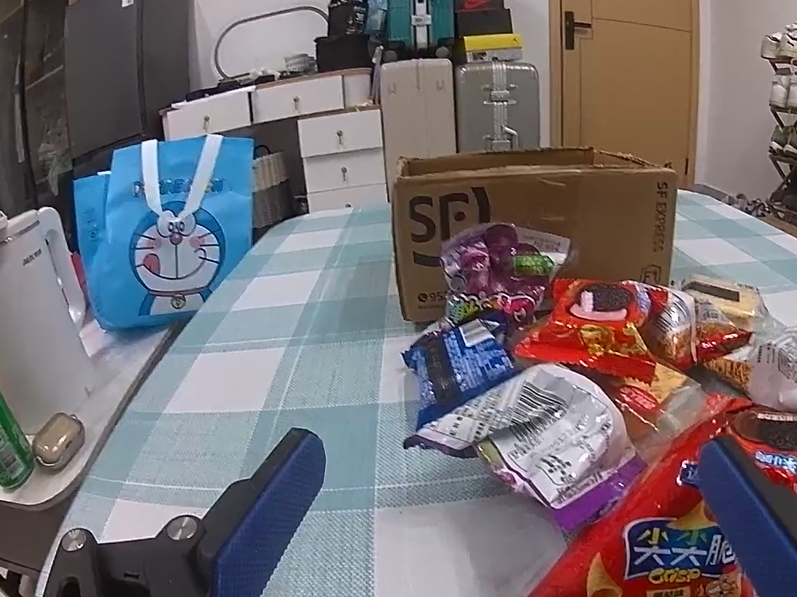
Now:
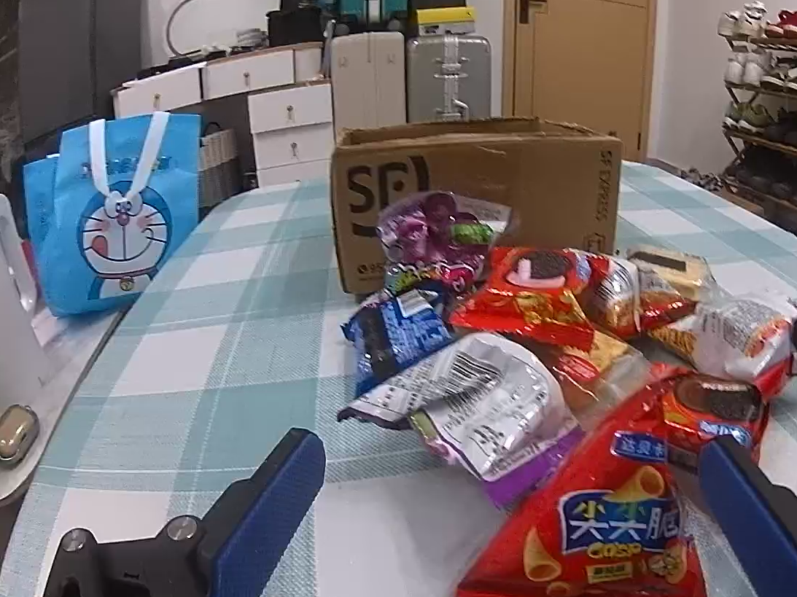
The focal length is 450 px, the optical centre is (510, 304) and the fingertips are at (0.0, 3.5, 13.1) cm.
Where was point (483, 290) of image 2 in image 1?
[547, 322]
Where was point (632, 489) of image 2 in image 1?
[696, 517]
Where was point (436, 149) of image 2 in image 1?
[497, 180]
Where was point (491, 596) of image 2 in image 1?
out of view
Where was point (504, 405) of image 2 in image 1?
[570, 435]
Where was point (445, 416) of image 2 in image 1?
[511, 445]
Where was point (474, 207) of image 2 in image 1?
[534, 238]
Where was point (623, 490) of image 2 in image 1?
[687, 518]
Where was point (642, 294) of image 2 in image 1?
[699, 326]
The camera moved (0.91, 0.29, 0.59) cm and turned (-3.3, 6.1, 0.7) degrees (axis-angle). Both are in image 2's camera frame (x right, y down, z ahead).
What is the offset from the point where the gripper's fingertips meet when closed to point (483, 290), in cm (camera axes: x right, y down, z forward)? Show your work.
Same point in image 1: (547, 322)
Lens distortion: small
Corrected for the turn = (547, 322) rotated by (3.3, -6.1, -0.7) degrees = (499, 296)
Disparity in x = 499 − 483 = 16 px
Pixels from centre = 499 − 510 = -11 px
Depth = (focal length × move right − pixels from centre × move ahead) / disparity = (450 × 0.91 − (-11) × 0.59) / 16 = (409.5 − (-6.49)) / 16 = 415.99 / 16 = 26.0 cm
Right of the camera = (x − centre x) × depth / focal length = (483 − 510) × 26.0 / 450 = -1.6 cm
Down from the camera = (y − centre y) × depth / focal length = (290 − 304) × 26.0 / 450 = -0.8 cm
From the fingertips = (right, down, depth) − fingertips = (-1.6, -0.8, 26.0) − (0.0, 3.5, 13.1) = (-1.6, -4.3, 12.9) cm
Is that point where the fingertips would close? no
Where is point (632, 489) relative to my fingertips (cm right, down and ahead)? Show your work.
Same point in image 1: (696, 517)
Lens distortion: too large to triangulate
Depth by eye ≈ 14.9 cm
Right of the camera ≈ 4.4 cm
Down from the camera ≈ 6.7 cm
From the fingertips = (right, down, depth) − fingertips = (4.4, 6.7, 14.9) − (0.0, 3.5, 13.1) = (4.4, 3.2, 1.8) cm
Is that point where the fingertips would close? no
